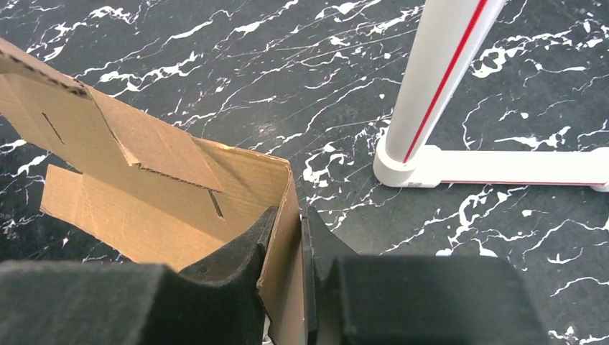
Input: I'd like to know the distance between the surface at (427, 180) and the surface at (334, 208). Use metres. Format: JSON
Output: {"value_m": 0.077}
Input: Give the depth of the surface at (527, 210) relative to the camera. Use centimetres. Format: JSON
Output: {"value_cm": 24.5}
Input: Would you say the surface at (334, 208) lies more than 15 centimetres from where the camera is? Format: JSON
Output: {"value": true}
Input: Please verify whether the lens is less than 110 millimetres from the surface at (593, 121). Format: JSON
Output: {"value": false}
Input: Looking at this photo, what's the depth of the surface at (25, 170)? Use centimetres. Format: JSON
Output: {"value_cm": 30.5}
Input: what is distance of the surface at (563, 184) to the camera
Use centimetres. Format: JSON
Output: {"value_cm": 23.2}
